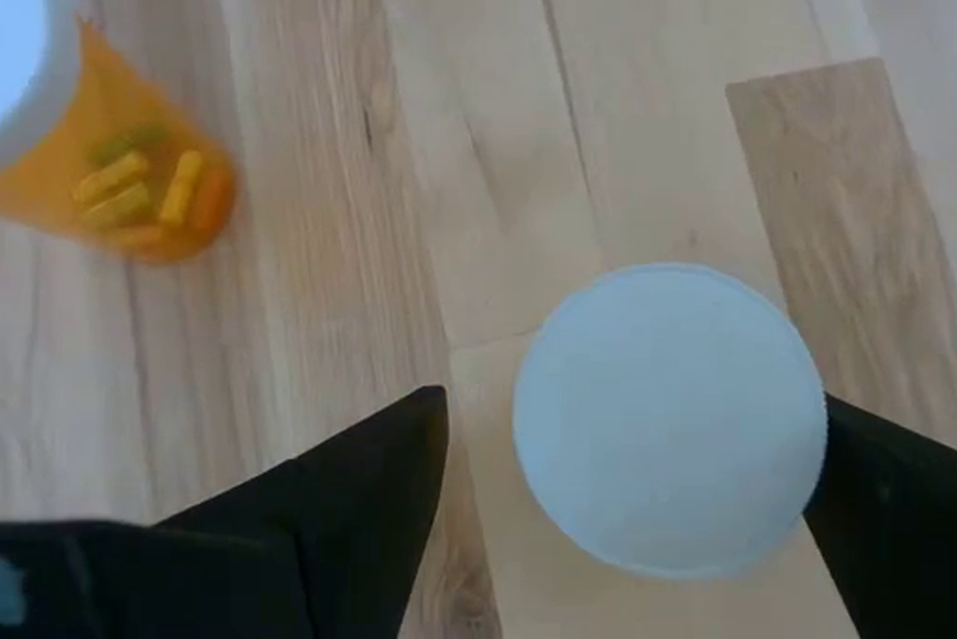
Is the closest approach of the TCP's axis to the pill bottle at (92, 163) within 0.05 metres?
No.
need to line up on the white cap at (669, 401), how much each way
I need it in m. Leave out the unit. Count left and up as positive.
-0.005, +0.013
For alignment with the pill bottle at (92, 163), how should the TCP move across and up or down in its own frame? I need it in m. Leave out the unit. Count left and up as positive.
+0.097, +0.043
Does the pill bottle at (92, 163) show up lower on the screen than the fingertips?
No.
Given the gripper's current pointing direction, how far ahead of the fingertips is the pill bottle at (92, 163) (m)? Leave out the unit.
0.016
